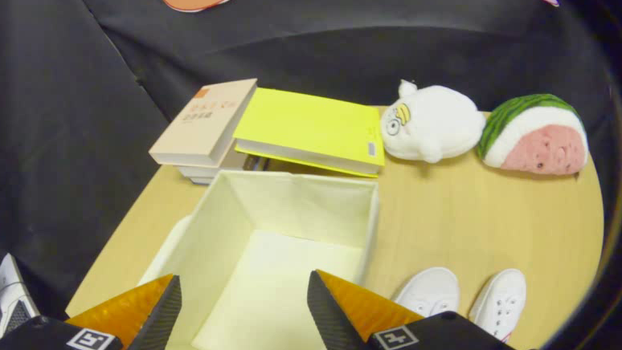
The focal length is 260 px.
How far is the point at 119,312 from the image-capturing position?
0.074m

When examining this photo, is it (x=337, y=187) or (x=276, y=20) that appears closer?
(x=337, y=187)

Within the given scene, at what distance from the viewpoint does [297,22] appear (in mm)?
549

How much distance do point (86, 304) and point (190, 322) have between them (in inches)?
13.27

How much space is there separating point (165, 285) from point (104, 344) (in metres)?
0.068

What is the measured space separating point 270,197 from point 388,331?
0.894 ft

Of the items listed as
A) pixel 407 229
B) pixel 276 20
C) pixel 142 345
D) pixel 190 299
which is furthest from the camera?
pixel 276 20

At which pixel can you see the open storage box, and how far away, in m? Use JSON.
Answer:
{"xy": [333, 193], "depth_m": 0.292}

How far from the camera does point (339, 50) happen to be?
1.968 feet

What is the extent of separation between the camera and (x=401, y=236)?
1.241ft

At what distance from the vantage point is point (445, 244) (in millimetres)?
352

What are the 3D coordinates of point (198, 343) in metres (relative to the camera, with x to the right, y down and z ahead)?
(-0.137, 0.280, 0.267)

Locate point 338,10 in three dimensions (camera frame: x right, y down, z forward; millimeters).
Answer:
(101, -455, 508)

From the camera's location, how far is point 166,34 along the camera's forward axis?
1.868ft

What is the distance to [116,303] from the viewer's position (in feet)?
0.263

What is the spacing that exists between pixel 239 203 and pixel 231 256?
0.304 ft

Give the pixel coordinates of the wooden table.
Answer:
(470, 213)

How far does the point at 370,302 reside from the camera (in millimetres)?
109

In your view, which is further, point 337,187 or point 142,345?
point 337,187
